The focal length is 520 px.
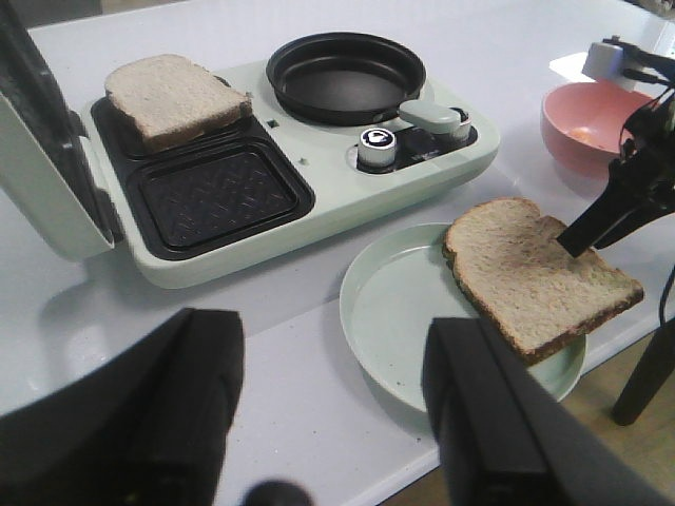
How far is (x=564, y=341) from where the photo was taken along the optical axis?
1.258 ft

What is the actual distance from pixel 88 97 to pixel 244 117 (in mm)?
256

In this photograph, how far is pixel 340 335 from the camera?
404mm

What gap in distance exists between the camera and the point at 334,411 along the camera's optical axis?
36.0 centimetres

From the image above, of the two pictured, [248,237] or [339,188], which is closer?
[248,237]

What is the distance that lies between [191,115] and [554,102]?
0.379m

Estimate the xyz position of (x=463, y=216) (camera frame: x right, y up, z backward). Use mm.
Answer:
(110, 11, -456)

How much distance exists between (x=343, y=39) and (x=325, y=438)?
0.445m

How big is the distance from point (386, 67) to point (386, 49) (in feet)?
0.077

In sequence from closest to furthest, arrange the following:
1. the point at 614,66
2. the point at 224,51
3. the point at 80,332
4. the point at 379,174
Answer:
the point at 614,66 < the point at 80,332 < the point at 379,174 < the point at 224,51

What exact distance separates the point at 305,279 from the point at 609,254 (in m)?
0.280

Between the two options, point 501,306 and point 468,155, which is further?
point 468,155

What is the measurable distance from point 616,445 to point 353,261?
3.432ft

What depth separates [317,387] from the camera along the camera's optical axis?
373 mm

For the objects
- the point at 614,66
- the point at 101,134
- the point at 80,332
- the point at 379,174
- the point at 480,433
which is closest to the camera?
the point at 480,433

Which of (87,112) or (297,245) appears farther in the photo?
(87,112)

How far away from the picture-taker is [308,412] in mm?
359

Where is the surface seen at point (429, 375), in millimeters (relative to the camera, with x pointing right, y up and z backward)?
(20, -31, -111)

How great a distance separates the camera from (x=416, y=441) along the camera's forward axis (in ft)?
1.138

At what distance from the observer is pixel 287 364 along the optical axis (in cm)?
38.5

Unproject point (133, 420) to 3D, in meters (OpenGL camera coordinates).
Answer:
(-0.031, -0.029, -0.078)

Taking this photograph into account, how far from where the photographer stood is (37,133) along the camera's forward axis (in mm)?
324

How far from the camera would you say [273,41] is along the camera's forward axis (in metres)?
0.758
